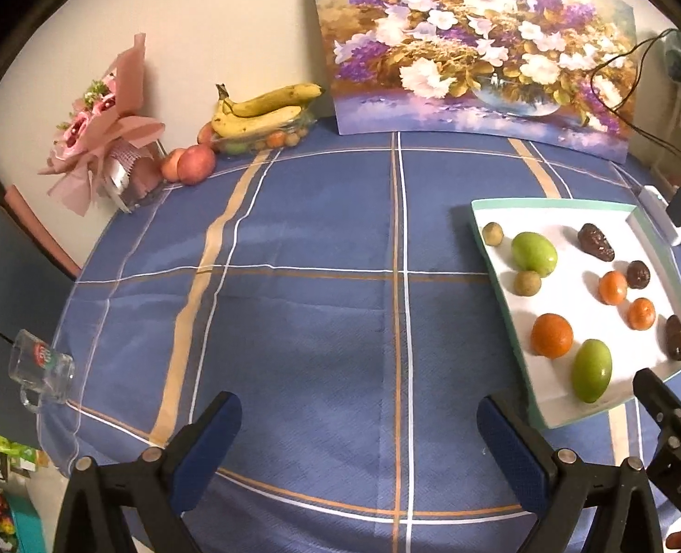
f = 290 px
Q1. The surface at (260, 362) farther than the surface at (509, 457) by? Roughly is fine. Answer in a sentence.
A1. It's 166 millimeters farther away.

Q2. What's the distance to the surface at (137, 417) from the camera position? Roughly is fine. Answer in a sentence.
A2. I'd say 216 millimeters.

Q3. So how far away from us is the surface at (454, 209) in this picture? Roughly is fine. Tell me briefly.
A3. Maybe 293 millimeters.

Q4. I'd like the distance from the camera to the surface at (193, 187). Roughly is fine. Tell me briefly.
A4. Around 440 millimeters.

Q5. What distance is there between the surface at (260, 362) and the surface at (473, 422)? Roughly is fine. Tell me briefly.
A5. roughly 181 millimeters

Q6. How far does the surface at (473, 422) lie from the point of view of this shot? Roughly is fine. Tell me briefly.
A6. Around 172 millimeters.

